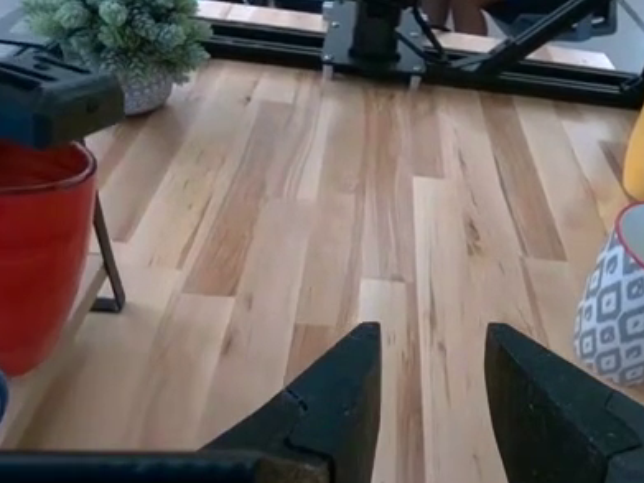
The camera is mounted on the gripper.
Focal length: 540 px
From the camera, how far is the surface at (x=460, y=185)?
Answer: Approx. 50.9 cm.
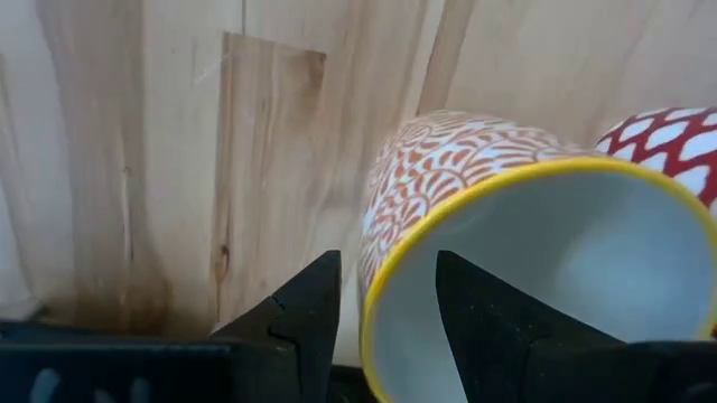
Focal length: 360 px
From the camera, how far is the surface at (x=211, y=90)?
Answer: Approx. 15.8 cm.
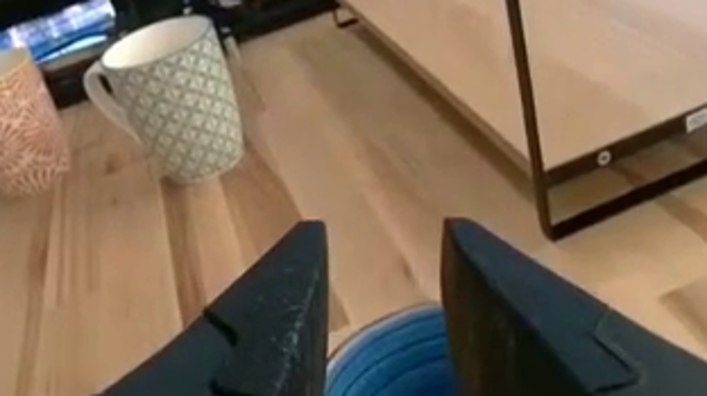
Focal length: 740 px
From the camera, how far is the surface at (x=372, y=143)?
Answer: Approx. 53.7 cm.
